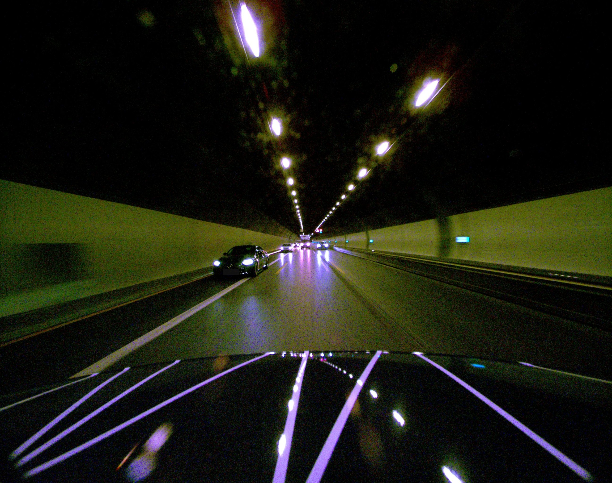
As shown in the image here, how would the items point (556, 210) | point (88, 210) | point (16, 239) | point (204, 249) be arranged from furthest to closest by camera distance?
1. point (204, 249)
2. point (556, 210)
3. point (88, 210)
4. point (16, 239)

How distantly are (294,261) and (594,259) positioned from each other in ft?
51.3

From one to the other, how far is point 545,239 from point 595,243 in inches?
63.3

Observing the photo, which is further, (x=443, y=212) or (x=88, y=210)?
(x=443, y=212)

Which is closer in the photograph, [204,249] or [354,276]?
[354,276]

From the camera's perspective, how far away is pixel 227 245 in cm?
1809

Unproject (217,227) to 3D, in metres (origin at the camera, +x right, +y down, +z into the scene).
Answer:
(-6.61, -1.17, 15.89)

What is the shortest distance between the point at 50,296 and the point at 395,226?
25.0 meters

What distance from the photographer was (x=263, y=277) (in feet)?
33.7

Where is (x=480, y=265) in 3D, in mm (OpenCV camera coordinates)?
(9549, 1176, 11855)

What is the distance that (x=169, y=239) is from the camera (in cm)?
1053

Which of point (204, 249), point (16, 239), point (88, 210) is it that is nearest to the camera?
point (16, 239)

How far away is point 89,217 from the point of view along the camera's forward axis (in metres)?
6.61

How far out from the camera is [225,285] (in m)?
8.72

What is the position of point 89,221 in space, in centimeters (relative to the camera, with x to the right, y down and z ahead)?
(-673, -70, 665)

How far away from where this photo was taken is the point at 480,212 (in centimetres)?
1214

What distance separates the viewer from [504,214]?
10.7 metres

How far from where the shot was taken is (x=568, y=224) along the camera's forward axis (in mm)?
8228

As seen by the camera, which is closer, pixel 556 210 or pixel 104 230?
pixel 104 230

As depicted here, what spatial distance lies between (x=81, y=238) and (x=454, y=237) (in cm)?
1878

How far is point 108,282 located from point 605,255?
1663 centimetres

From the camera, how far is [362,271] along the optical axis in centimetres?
1128

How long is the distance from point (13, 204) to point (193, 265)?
25.3ft
